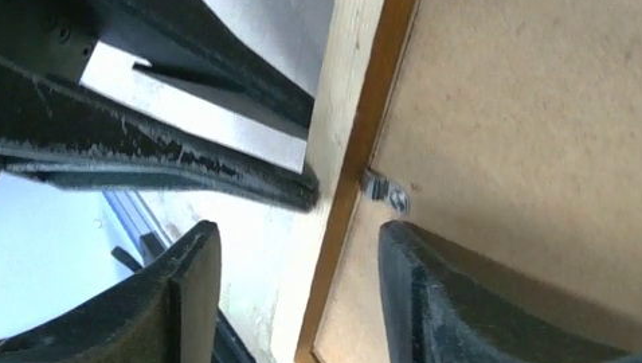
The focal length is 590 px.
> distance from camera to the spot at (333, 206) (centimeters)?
around 15.9 cm
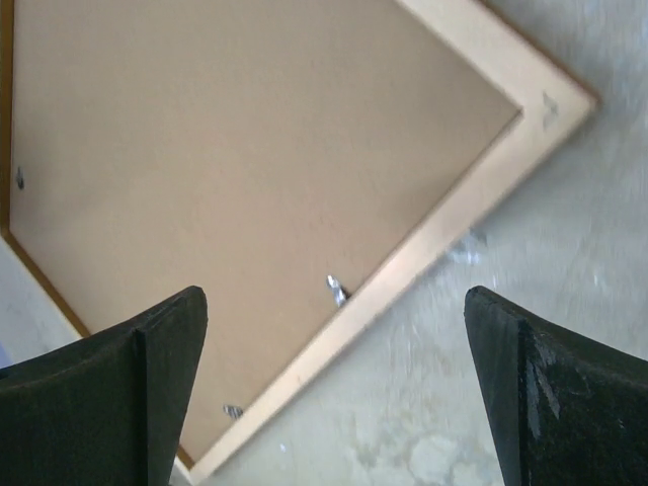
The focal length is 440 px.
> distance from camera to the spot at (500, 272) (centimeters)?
around 18.4 cm
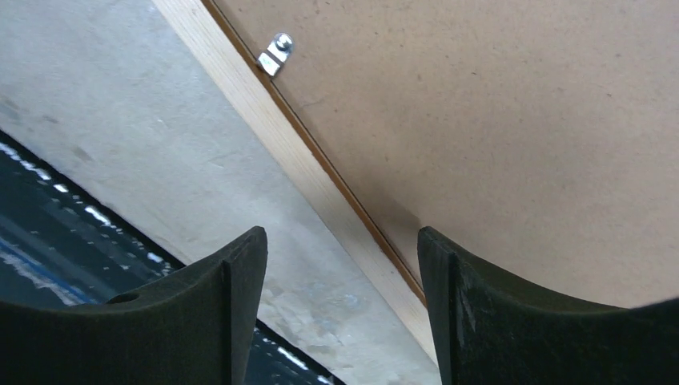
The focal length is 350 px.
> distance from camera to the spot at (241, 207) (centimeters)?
around 17.5 cm
